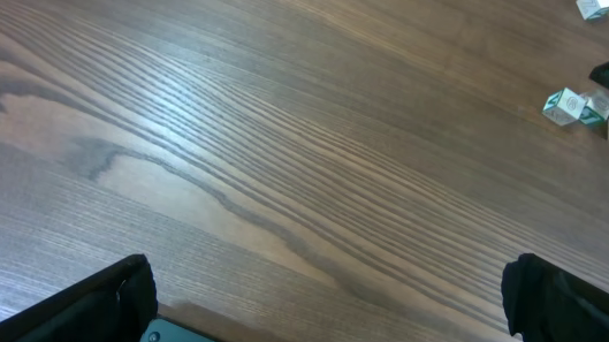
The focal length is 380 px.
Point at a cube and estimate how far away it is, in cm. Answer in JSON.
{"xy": [562, 107], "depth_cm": 43.6}
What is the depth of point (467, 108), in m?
0.451
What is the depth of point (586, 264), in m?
0.425
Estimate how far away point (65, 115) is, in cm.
38.2
